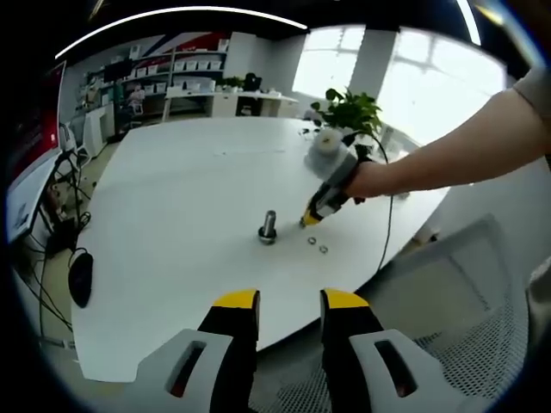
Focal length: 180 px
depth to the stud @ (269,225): 12.9 inches
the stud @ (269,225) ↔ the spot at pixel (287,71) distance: 198.9 inches
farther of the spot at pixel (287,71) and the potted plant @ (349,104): The spot at pixel (287,71)
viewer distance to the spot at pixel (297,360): 7.8 inches
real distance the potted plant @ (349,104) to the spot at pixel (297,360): 42.8 inches
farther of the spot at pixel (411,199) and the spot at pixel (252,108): The spot at pixel (252,108)
